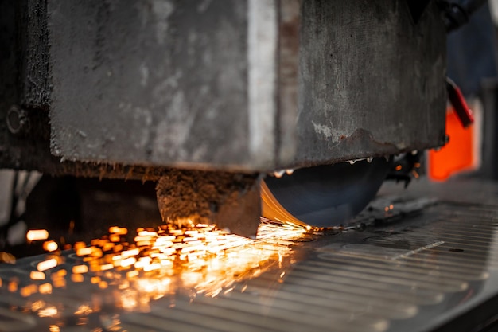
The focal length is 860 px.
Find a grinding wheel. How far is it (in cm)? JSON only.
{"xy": [323, 193], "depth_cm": 131.3}
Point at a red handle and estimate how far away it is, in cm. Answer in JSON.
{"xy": [459, 103], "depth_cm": 150.6}
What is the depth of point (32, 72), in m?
1.183
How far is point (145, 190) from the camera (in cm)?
137.7
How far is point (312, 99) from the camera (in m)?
1.094
